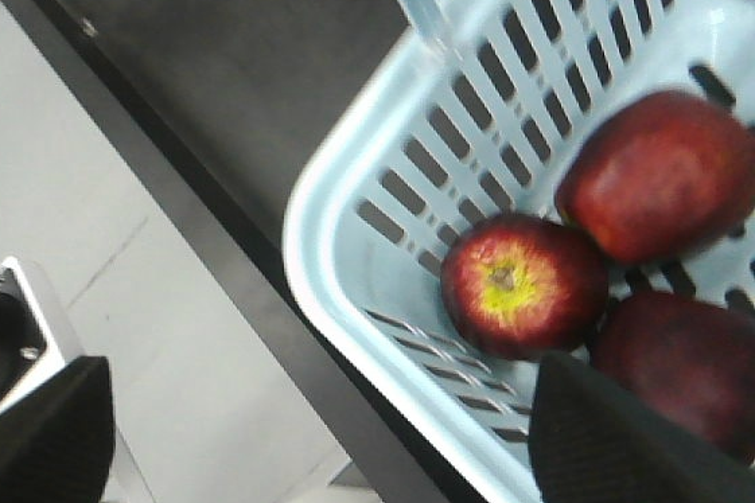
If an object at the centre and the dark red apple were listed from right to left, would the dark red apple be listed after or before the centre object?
before
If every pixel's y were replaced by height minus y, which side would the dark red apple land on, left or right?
right
